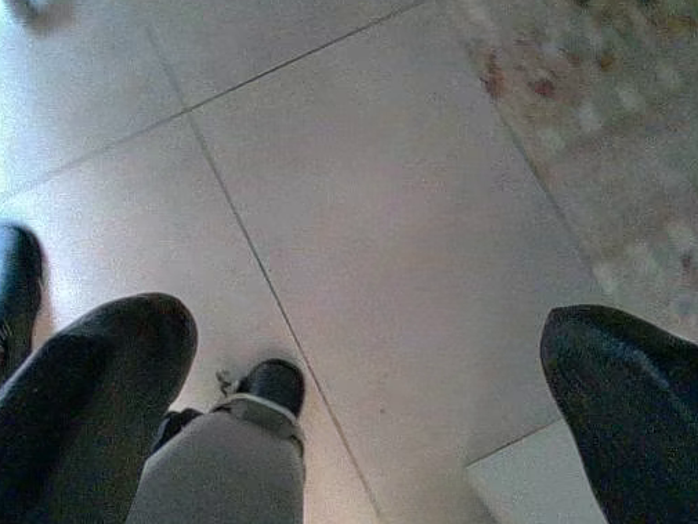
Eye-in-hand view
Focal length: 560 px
Input: How far into the scene is the floor tiles at (x=397, y=214), counting from the camera? Roughly is fine. Write numbers in words. Write none for anything that's not in the picture.
Output: Twenty-four inches.
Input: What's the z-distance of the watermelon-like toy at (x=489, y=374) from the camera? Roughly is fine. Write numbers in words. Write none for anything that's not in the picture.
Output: none
